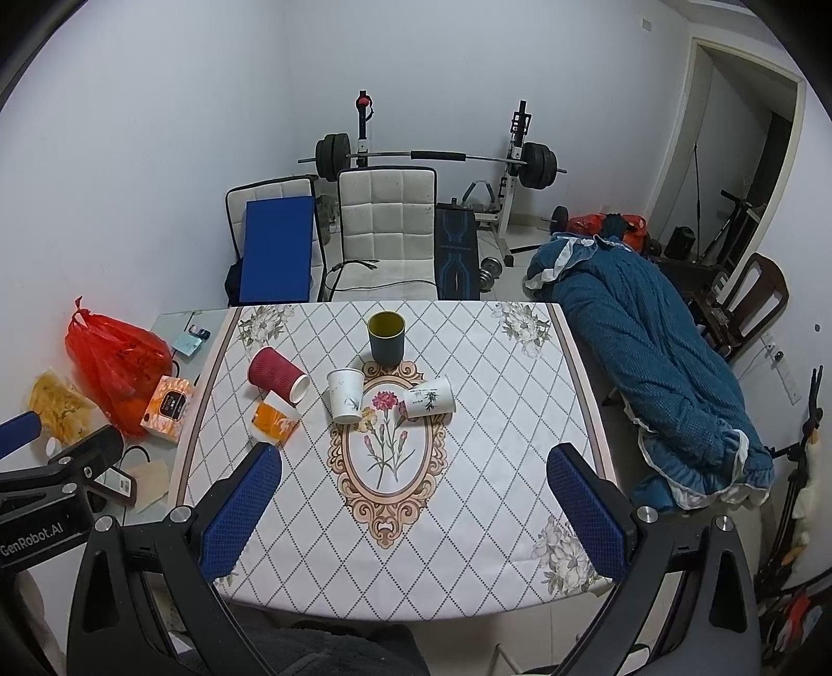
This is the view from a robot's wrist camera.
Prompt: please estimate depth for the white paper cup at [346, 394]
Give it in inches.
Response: It's roughly 22.3 in from the lens.

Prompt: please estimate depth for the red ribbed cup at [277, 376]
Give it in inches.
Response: It's roughly 22.6 in from the lens.

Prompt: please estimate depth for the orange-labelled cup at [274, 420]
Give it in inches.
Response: It's roughly 20.6 in from the lens.

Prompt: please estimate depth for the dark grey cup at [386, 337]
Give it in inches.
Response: It's roughly 23.3 in from the lens.

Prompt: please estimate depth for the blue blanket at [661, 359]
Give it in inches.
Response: It's roughly 43.1 in from the lens.

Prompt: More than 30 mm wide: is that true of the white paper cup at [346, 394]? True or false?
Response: True.

